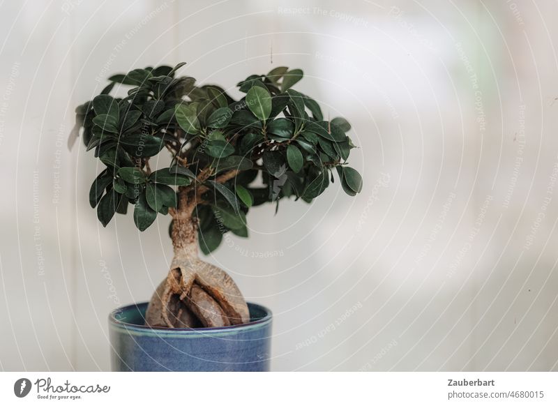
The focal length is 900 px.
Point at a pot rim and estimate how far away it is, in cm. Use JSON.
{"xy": [185, 331], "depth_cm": 75.5}
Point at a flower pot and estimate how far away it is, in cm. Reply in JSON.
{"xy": [188, 344], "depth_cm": 75.8}
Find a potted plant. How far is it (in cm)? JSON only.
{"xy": [204, 199], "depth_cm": 82.0}
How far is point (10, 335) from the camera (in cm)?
88.3
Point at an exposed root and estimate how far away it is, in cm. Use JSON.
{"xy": [194, 286], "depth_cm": 80.0}
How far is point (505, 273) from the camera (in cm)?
90.7
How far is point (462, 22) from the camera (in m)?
0.90
